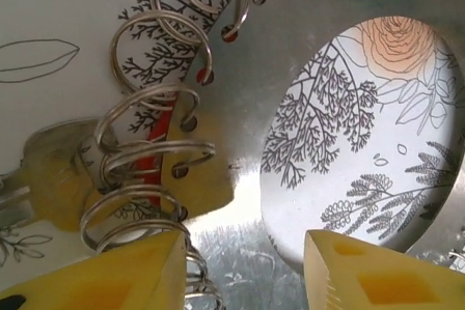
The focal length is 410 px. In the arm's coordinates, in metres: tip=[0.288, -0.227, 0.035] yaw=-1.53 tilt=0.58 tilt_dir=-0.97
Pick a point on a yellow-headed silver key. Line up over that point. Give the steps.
Yellow-headed silver key: pixel (58, 178)
Going straight down, the gripper lands at: (213, 218)
Error right in the image ≈ -0.037 m
Error up in the image ≈ 0.018 m
Image right, in the arm's axes = (cos(yaw), sin(yaw)) = (cos(-1.53), sin(-1.53)) = (0.041, -0.999)
Image up, in the arm's axes = (-sin(yaw), cos(yaw)) = (0.999, 0.041)
Move = error right · image right + error up · image up = -0.037 · (0.041, -0.999) + 0.018 · (0.999, 0.041) = (0.016, 0.038) m
Goal = tip + move = (0.288, -0.227) + (0.016, 0.038) = (0.304, -0.189) m
Length of the move = √(0.016² + 0.038²) = 0.041 m
Lined up before moving (within 0.02 m)? 0.041 ≥ 0.02, so no
